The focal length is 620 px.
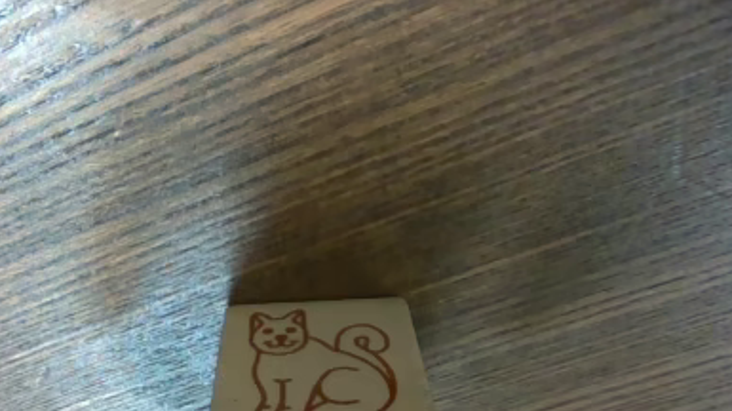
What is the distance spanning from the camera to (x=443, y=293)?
0.351ft

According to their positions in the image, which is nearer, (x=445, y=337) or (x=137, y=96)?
(x=137, y=96)

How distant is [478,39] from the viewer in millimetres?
88

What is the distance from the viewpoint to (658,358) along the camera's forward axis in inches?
4.64

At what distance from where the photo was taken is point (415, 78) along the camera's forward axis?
0.295 feet

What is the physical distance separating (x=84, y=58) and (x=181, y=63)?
1.4cm

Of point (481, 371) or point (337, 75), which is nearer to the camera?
point (337, 75)

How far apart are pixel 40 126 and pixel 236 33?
0.033 meters

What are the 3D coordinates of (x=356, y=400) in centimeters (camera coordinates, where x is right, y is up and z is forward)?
(-0.1, -2.6, 8.1)

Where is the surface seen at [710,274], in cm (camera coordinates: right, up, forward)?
(5.7, -1.2, 11.0)

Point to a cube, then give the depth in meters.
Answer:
[316, 375], 0.085 meters

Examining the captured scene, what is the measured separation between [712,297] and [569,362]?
2.6cm

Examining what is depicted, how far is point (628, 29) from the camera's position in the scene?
0.295 ft

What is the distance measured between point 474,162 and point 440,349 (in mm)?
36

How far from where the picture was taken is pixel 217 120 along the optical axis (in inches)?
3.53

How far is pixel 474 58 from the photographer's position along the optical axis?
0.293ft

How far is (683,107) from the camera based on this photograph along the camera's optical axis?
0.315ft
